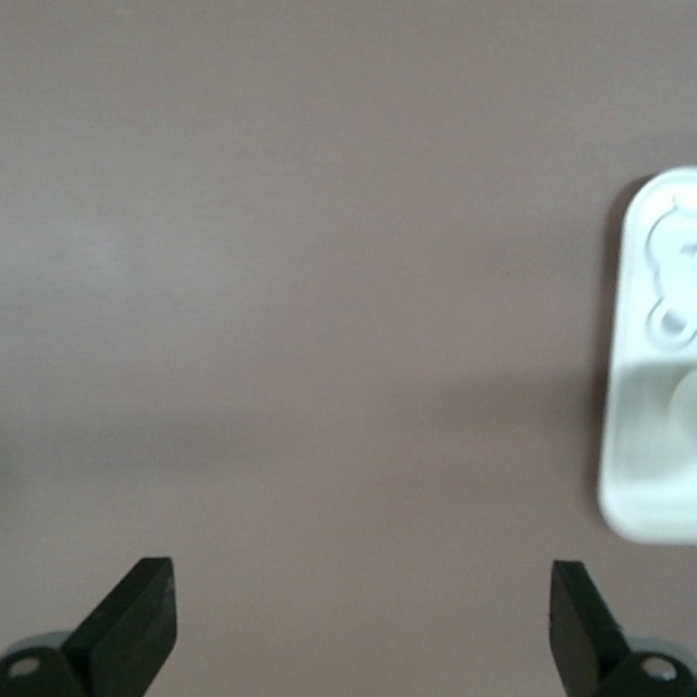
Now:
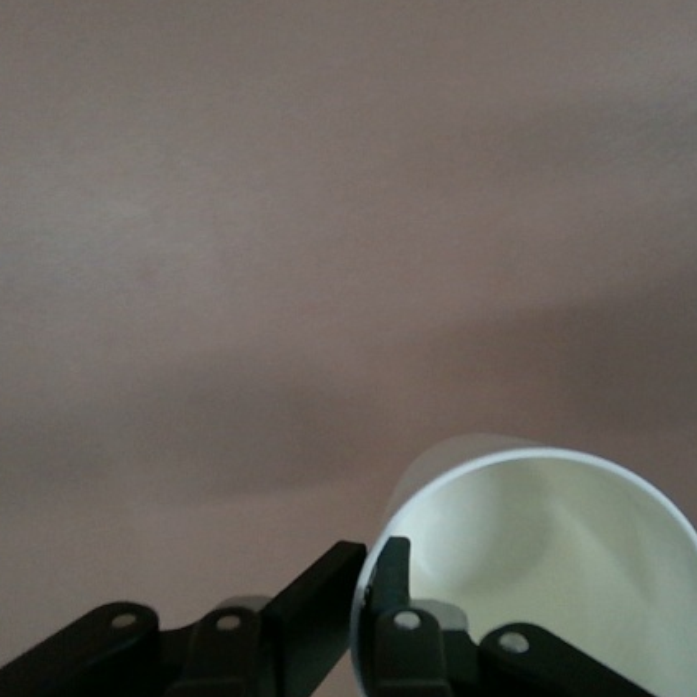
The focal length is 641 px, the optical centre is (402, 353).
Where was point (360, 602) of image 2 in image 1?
on the gripper
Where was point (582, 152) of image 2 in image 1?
[456, 202]
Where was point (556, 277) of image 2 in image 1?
[433, 303]
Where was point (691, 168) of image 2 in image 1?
[545, 221]
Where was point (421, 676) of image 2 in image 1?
on the gripper
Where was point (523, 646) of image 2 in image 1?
on the gripper
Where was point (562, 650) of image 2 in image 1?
on the gripper
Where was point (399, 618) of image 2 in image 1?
on the gripper
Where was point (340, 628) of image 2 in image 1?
on the gripper
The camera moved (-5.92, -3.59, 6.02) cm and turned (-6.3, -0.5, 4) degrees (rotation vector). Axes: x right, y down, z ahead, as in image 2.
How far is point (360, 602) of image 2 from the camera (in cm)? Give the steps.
Same point in image 1: it moves with the camera, so can't triangulate
Depth by eye ≈ 13.5 cm
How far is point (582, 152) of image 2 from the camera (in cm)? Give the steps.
Same point in image 1: (456, 202)
Lens distortion: small
With the camera's turn undone = (456, 202) rotated by (6.3, 0.5, -4) degrees = (450, 121)
Disparity in x = 450 - 582 = -132 px
Pixels from centre = 450 - 402 = 48 px
Depth = (focal length × move right - pixels from centre × move ahead) / disparity = (641 × (-5.92) - 48 × 6.02) / (-132) = (-3794.72 - 288.96) / (-132) = -4083.68 / (-132) = 30.9 cm
